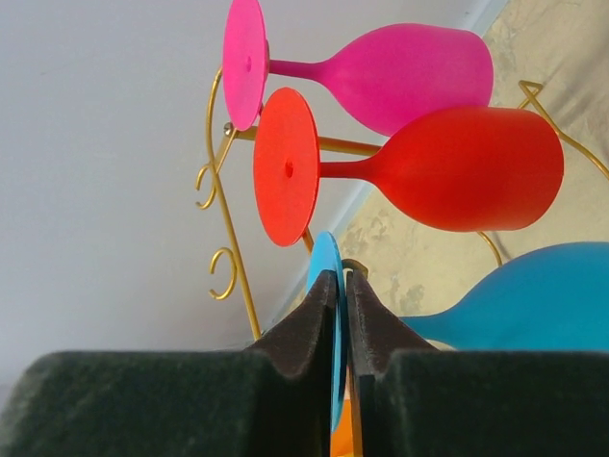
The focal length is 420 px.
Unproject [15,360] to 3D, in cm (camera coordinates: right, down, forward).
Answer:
(-52.7, 24.3, 81.2)

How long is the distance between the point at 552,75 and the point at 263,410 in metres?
0.491

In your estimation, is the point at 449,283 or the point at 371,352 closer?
the point at 371,352

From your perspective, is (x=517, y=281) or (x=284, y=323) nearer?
(x=284, y=323)

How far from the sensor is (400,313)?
0.621m

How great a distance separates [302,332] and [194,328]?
913 mm

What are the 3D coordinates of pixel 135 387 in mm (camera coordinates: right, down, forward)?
(-13, 12, 34)

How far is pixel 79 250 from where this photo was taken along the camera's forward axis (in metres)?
0.616

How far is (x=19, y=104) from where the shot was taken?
415 mm

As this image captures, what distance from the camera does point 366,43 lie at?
0.268 meters

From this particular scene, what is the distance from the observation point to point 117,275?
69.5 cm

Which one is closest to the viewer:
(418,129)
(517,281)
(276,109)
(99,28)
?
(517,281)

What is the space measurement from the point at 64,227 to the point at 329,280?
0.543 meters

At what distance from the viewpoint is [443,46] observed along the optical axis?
10.67 inches

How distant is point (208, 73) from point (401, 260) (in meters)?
0.366

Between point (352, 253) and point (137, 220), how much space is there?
0.345m

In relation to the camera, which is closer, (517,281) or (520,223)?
(517,281)

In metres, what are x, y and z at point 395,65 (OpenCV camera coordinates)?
(0.059, -0.104, 0.264)

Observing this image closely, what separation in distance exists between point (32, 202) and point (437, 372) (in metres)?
0.587

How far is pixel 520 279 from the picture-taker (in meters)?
0.159

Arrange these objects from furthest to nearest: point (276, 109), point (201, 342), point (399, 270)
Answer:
point (201, 342)
point (399, 270)
point (276, 109)

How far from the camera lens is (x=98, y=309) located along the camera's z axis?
75.7cm

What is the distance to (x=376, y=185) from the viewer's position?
0.234m
